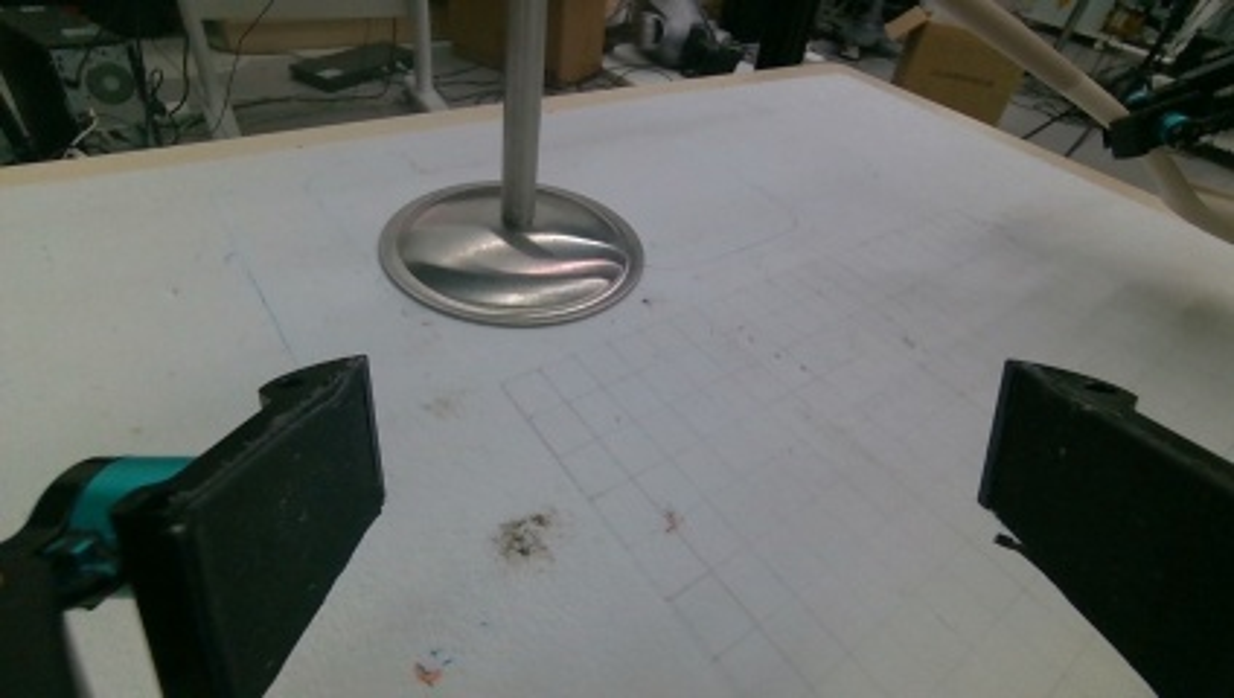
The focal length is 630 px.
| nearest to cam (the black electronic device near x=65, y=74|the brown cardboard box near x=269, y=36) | the black electronic device |
